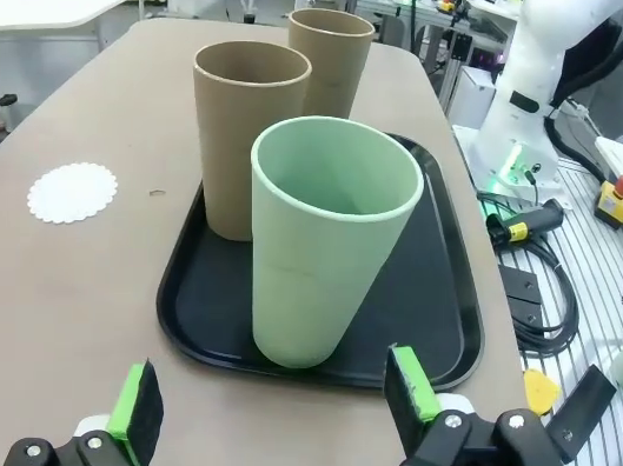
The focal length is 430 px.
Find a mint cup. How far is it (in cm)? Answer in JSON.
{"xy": [331, 239], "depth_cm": 18.6}
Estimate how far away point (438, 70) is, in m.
2.446
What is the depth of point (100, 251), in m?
0.363
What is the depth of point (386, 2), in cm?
187.1
